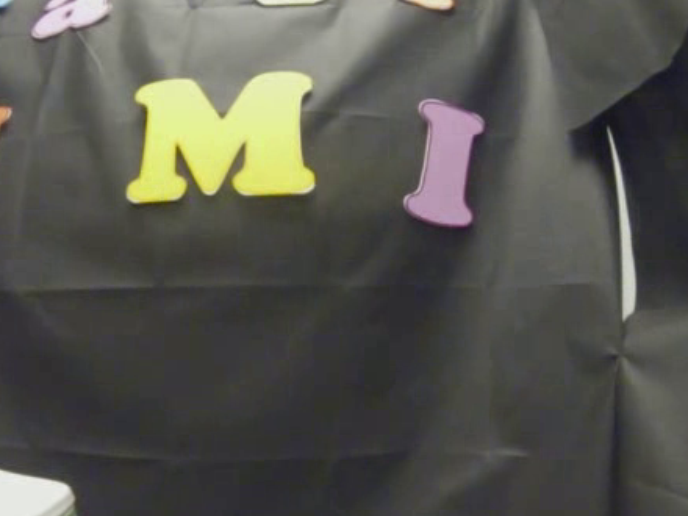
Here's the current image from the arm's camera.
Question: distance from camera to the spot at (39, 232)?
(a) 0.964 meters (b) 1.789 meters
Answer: a

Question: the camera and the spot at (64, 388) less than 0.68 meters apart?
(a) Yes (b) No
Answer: b

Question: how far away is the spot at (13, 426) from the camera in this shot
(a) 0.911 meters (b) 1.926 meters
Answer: a

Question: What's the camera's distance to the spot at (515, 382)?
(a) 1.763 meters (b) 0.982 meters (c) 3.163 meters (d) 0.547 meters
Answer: b

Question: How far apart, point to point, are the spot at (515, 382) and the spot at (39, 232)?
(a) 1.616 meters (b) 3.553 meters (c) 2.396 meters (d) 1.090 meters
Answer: d

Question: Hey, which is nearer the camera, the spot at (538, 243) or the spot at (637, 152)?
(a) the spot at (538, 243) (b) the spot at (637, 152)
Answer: b

